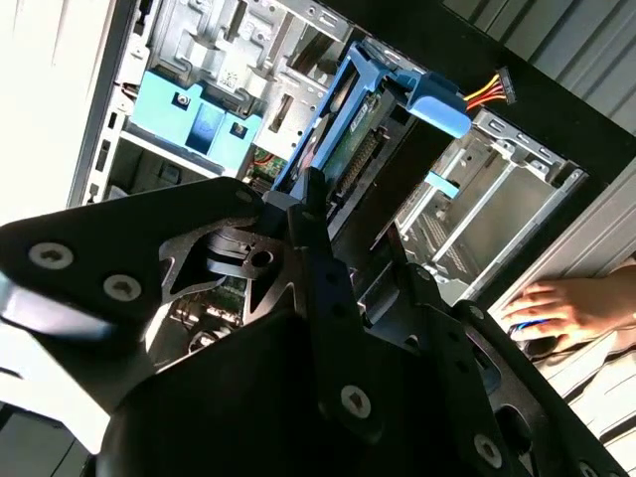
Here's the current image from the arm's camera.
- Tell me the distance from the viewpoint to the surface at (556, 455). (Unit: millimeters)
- About 82 mm.
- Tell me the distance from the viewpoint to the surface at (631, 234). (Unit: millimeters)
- About 516 mm.
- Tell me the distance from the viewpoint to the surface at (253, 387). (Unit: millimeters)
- About 67 mm.
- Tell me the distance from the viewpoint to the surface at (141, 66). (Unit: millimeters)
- About 256 mm.
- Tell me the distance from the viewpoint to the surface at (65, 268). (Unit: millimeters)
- About 66 mm.
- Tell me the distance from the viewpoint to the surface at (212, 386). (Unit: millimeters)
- About 63 mm.
